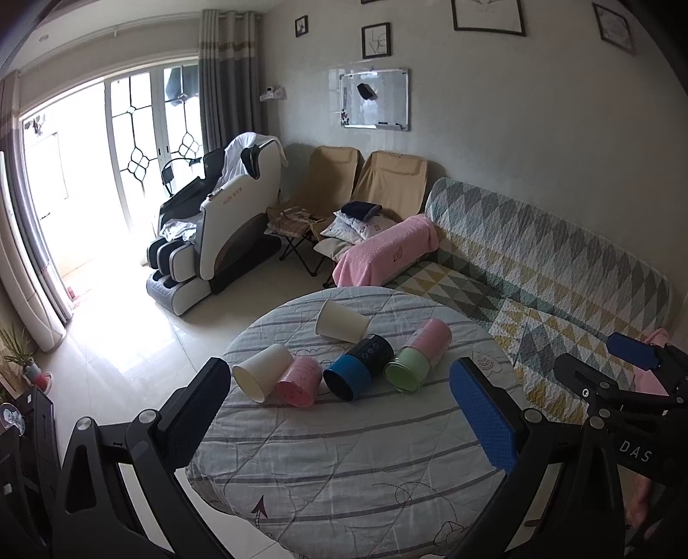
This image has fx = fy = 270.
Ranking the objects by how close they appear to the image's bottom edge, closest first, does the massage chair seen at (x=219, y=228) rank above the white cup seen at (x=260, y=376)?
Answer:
No.
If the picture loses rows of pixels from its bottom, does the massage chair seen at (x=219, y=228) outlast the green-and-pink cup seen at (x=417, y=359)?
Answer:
Yes.
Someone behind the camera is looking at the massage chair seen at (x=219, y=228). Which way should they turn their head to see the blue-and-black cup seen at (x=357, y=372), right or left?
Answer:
Right.
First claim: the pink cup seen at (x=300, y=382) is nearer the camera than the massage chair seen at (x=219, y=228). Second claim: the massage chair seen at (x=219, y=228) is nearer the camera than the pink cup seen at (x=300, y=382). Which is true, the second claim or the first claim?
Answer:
The first claim.
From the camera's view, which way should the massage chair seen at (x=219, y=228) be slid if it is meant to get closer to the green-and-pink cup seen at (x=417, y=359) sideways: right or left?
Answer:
Right.
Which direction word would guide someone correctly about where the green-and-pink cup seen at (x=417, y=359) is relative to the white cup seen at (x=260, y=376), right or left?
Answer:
Right.
